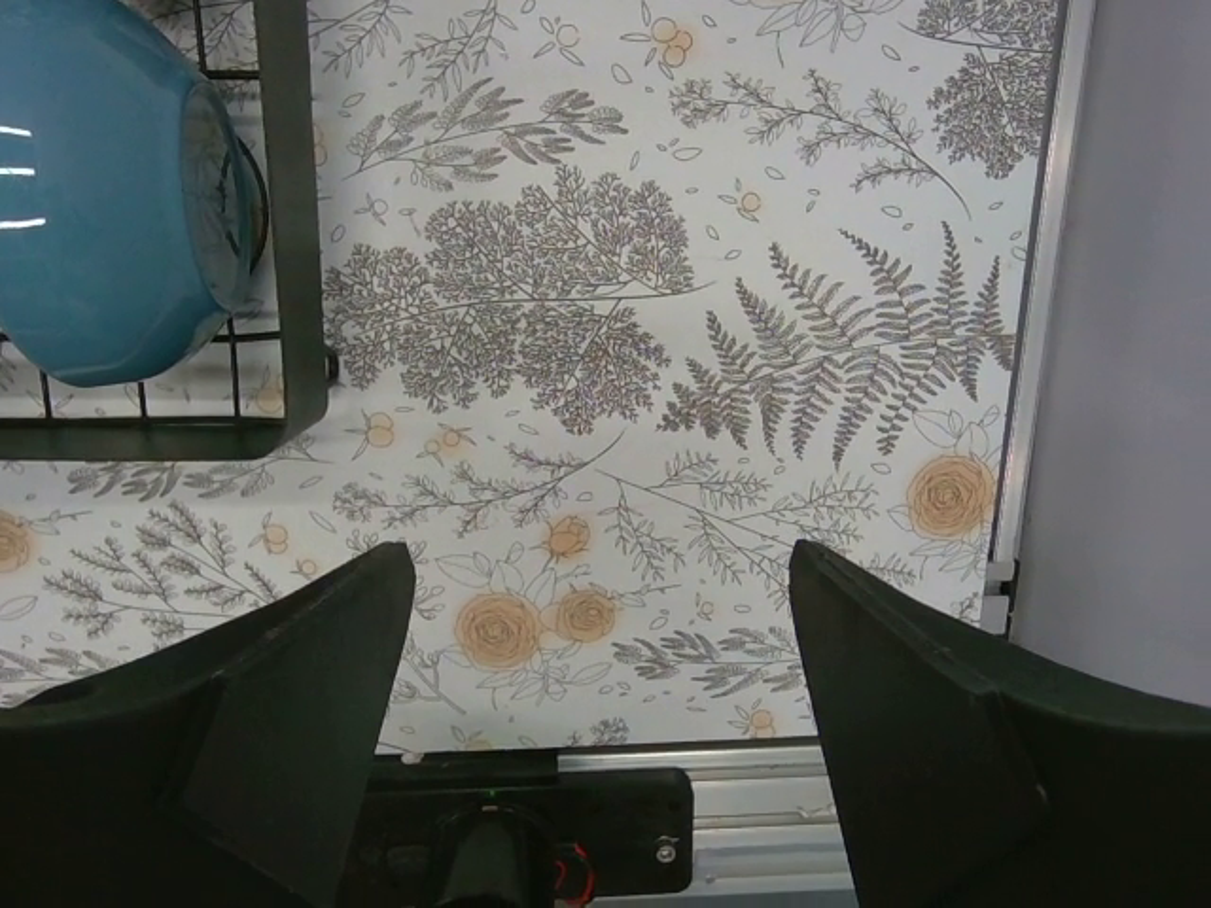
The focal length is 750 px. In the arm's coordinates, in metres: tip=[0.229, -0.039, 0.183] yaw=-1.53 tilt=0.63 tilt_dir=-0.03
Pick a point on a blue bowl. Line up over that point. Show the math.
Blue bowl: pixel (123, 174)
Where the gripper would land: (584, 409)
Offset right in the image ≈ -0.121 m
Offset up in the image ≈ 0.082 m
Image right, in the arm's axes = (cos(yaw), sin(yaw)) = (cos(-1.53), sin(-1.53)) = (0.041, -0.999)
Image up, in the arm's axes = (-sin(yaw), cos(yaw)) = (0.999, 0.041)
Move = offset right × image right + offset up × image up = -0.121 × (0.041, -0.999) + 0.082 × (0.999, 0.041) = (0.077, 0.124) m
Goal = tip + move = (0.229, -0.039) + (0.077, 0.124) = (0.306, 0.085) m
Distance to move = √(0.077² + 0.124²) = 0.146 m
Lined up before moving (within 0.02 m)? 0.146 ≥ 0.02, so no
